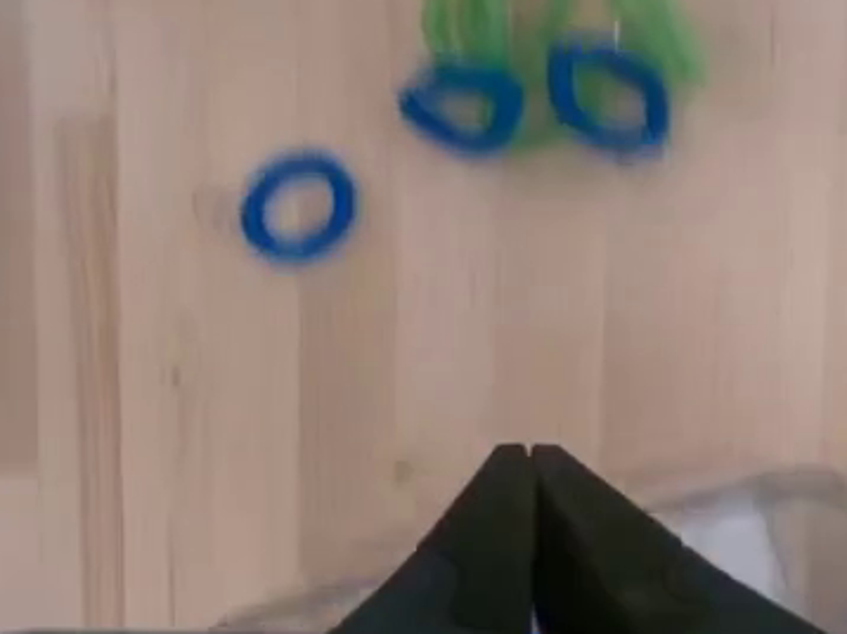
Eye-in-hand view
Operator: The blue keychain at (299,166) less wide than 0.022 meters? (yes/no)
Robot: No
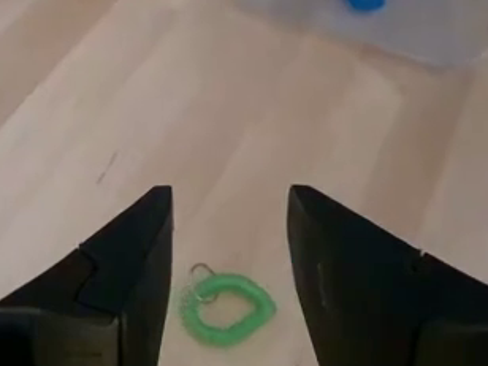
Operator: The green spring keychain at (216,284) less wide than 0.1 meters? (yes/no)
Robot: Yes
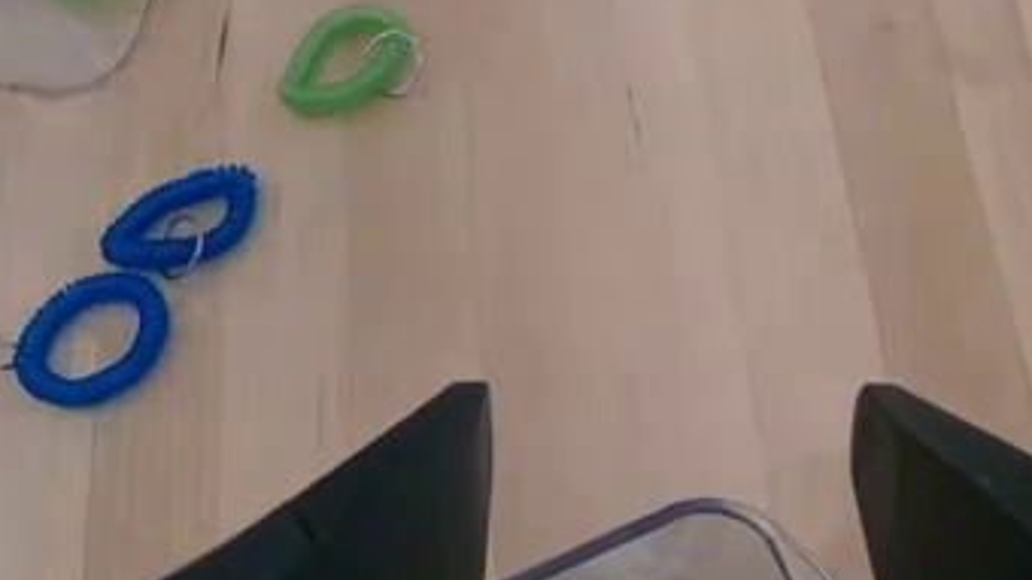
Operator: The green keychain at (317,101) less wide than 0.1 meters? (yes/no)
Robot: Yes
